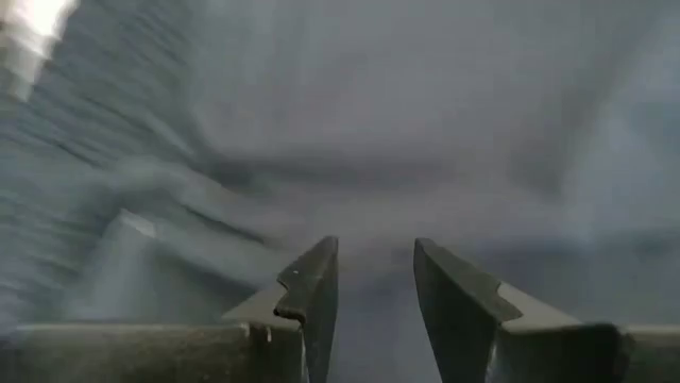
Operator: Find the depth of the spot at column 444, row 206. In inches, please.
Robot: 6.5 in
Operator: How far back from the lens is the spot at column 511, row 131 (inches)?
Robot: 6.8 in
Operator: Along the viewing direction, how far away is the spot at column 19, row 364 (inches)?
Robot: 1.4 in
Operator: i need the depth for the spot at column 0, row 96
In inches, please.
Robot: 7.2 in
